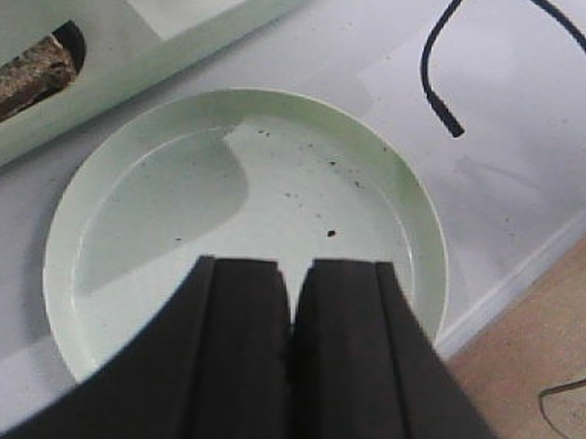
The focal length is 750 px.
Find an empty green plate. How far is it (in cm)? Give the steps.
Position in the image: (250, 231)
Endpoints: (47, 247), (428, 200)
Size in the image = √((428 - 47)² + (247 - 200)²) = 384 px
Physical size ≈ 18.2 cm
Depth = focal length · physical size / size in the image = 750 · 18.2 / 384 = 35.5 cm
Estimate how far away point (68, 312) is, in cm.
33.3
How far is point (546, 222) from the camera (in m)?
0.397
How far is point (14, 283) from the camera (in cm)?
34.8
